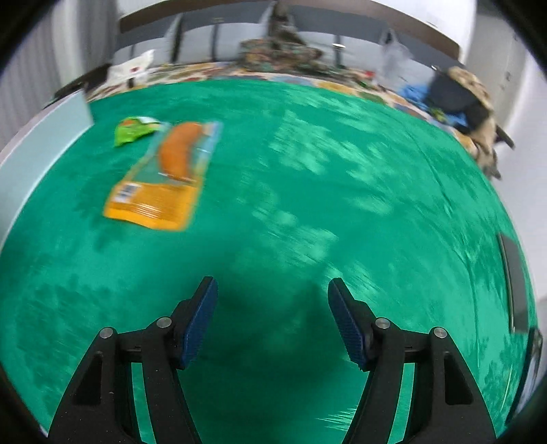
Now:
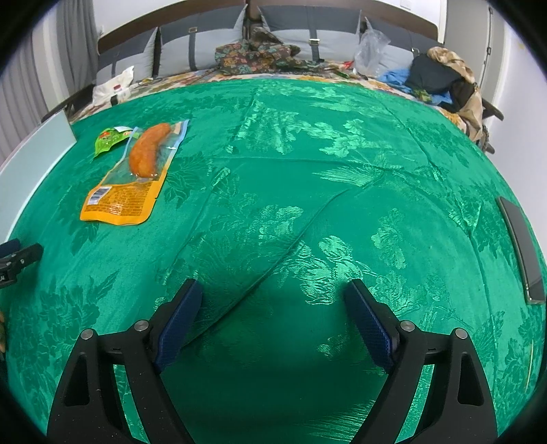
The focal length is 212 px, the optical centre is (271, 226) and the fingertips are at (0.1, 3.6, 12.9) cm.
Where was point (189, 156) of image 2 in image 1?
[224, 163]
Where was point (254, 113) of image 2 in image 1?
[284, 124]
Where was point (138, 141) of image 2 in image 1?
[168, 138]
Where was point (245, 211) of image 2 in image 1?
[280, 228]
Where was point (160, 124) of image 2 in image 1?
[191, 122]
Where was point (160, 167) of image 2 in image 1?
[194, 171]
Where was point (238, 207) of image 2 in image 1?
[273, 223]
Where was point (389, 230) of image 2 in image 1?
[402, 259]
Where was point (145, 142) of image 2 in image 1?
[176, 140]
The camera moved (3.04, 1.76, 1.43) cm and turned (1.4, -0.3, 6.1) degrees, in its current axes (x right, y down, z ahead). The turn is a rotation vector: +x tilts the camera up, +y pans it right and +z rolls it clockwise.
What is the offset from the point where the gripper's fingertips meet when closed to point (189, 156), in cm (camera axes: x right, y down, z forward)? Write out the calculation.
Match in image 1: (224, 163)
Lens distortion: too large to triangulate
Estimated depth ≈ 20.7 cm
Right of the camera ≈ -8.8 cm
Down from the camera ≈ -7.5 cm
Offset = (right, down, depth) − fingertips = (-8.8, -7.5, 20.7) − (0.1, 3.6, 12.9) = (-8.9, -11.1, 7.8) cm
If I closed now, would that point be between the fingertips? no
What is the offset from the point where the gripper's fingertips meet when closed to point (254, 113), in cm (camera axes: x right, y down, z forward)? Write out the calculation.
Match in image 1: (284, 124)
Lens distortion: too large to triangulate
Estimated depth ≈ 27.1 cm
Right of the camera ≈ -2.4 cm
Down from the camera ≈ -16.1 cm
Offset = (right, down, depth) − fingertips = (-2.4, -16.1, 27.1) − (0.1, 3.6, 12.9) = (-2.5, -19.7, 14.2) cm
If I closed now, would that point be between the fingertips? no
